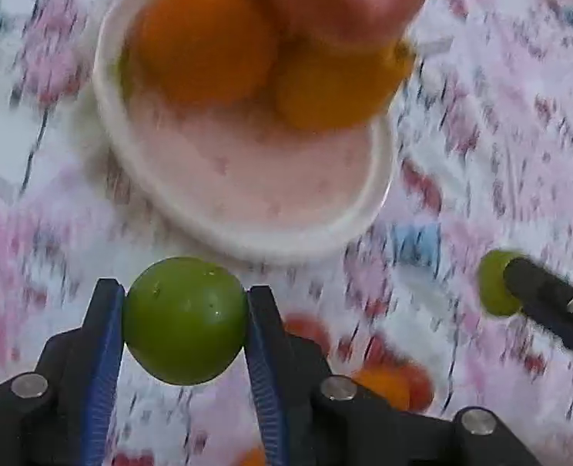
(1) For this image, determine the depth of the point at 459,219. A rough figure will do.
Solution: Depth: 363 millimetres.
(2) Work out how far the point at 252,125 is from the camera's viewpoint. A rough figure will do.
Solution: It's roughly 282 millimetres from the lens.
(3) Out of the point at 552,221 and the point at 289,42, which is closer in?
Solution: The point at 289,42 is closer to the camera.
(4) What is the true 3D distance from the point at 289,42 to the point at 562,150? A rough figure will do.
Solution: Just about 388 millimetres.
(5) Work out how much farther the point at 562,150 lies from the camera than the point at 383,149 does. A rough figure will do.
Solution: 160 millimetres, approximately.
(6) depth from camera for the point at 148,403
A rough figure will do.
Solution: It's 212 millimetres away.
